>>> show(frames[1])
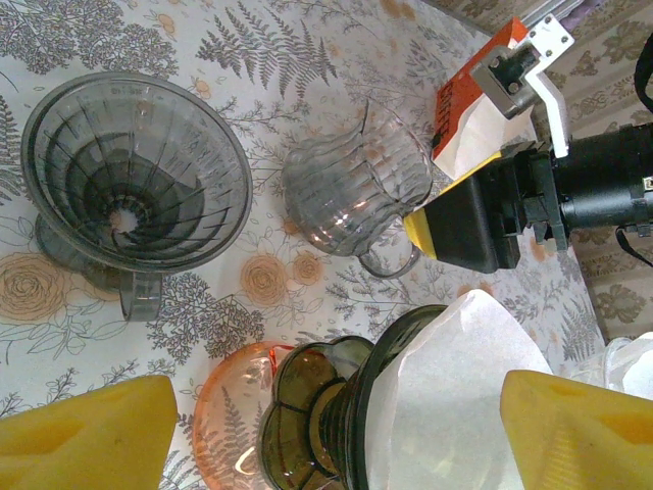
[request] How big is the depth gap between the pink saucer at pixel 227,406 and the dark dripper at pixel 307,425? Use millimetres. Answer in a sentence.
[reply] Depth-wise, the pink saucer at pixel 227,406 exceeds the dark dripper at pixel 307,425 by 67 millimeters.
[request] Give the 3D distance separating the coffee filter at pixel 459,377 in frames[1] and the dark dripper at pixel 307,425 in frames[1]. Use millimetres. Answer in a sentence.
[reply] The 3D distance between the coffee filter at pixel 459,377 in frames[1] and the dark dripper at pixel 307,425 in frames[1] comes to 78 millimeters.
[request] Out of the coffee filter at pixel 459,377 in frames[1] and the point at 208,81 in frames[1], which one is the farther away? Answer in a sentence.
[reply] When the coffee filter at pixel 459,377 in frames[1] and the point at 208,81 in frames[1] are compared by camera distance, the farther is the point at 208,81 in frames[1].
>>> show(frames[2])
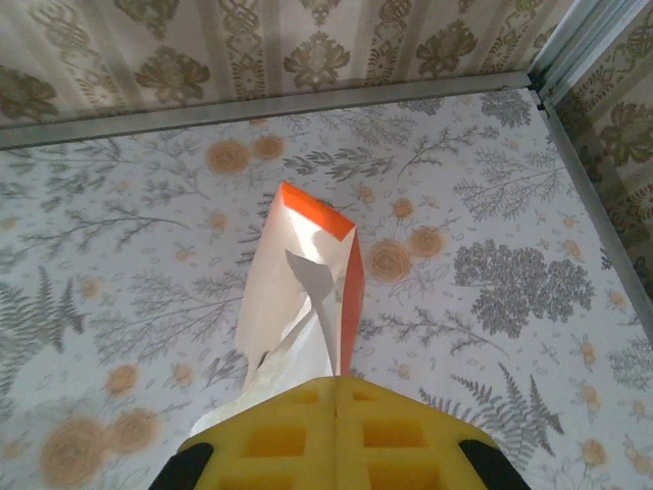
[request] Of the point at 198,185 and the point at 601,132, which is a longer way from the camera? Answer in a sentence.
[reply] Of the two, the point at 198,185 and the point at 601,132, the farther is the point at 601,132.
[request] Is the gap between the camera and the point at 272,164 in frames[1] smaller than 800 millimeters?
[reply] Yes
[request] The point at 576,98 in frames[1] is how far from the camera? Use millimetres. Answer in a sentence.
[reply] The distance from the camera to the point at 576,98 in frames[1] is 725 millimeters.
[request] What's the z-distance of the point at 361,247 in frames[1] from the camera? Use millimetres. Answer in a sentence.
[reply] Measured from the camera, the point at 361,247 in frames[1] is 315 millimeters away.
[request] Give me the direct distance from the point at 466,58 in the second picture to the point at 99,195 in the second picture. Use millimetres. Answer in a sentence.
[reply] Measured point to point, the point at 466,58 in the second picture and the point at 99,195 in the second picture are 408 millimeters apart.
